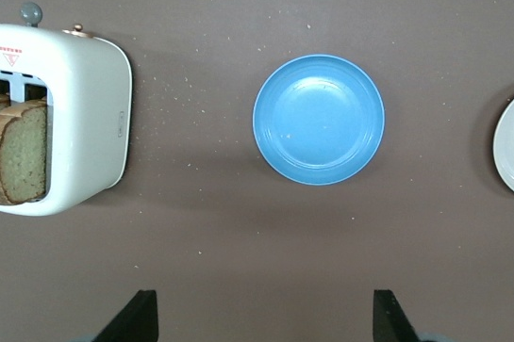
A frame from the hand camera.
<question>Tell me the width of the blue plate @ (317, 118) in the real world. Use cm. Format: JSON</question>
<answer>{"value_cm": 20.0}</answer>
